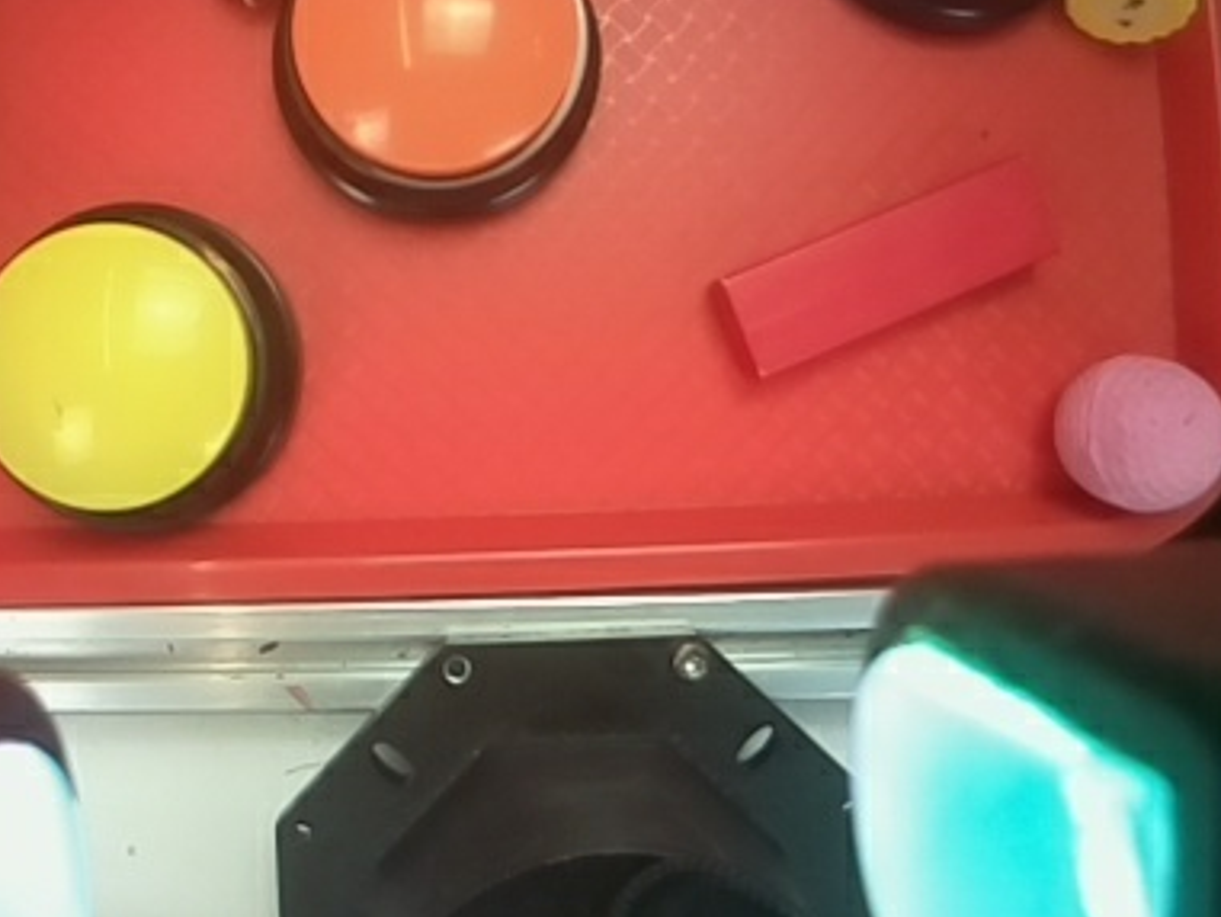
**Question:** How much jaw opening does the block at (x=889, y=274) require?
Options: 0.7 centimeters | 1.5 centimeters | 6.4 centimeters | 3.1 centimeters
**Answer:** 3.1 centimeters

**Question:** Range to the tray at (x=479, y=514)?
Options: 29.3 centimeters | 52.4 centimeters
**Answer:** 29.3 centimeters

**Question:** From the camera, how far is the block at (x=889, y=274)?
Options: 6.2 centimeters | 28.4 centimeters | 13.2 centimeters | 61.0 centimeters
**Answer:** 28.4 centimeters

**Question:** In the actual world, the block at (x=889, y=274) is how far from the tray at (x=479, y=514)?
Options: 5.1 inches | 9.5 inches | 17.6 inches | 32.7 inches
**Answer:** 5.1 inches

